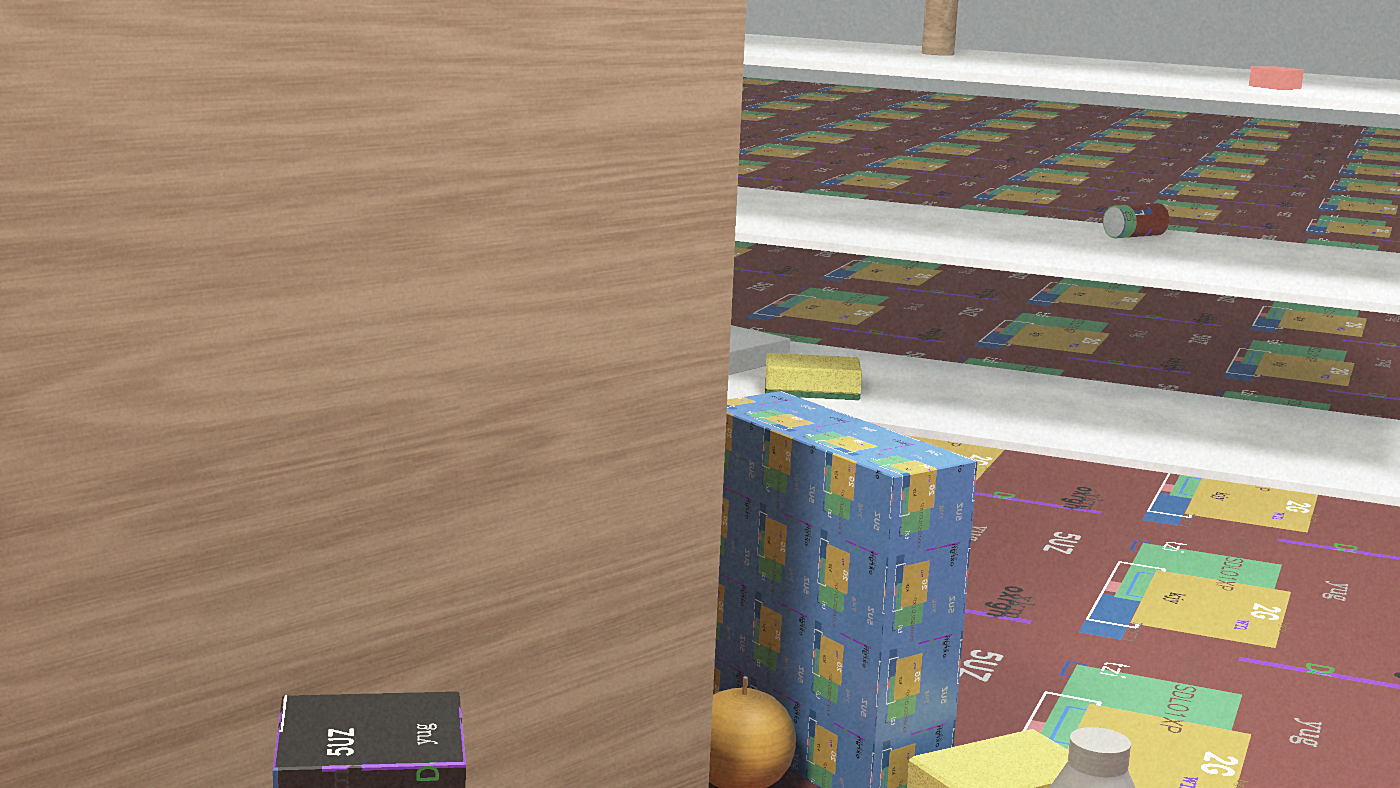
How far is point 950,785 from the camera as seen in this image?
102.7cm

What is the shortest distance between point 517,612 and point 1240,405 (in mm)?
1265

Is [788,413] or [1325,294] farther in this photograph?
[1325,294]

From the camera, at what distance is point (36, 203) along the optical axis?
67.9 cm

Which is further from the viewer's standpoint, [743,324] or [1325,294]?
[743,324]

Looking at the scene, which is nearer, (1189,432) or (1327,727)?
(1327,727)

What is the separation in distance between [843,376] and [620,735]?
992 mm

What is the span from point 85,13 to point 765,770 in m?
0.58

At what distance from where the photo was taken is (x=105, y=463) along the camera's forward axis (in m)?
0.72

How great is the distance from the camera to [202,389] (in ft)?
2.45

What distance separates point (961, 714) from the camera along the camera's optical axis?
1.21 m

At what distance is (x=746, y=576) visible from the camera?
112.9cm

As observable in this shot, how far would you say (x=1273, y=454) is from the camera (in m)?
1.80

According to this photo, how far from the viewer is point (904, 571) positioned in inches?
40.75

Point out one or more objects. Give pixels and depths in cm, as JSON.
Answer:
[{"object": "box", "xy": [843, 584], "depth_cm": 105.8}]

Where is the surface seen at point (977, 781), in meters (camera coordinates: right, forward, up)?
(0.151, 1.031, -0.211)

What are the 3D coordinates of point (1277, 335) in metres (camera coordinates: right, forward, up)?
(0.720, 2.363, 0.073)

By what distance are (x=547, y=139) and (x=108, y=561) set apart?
0.27 meters
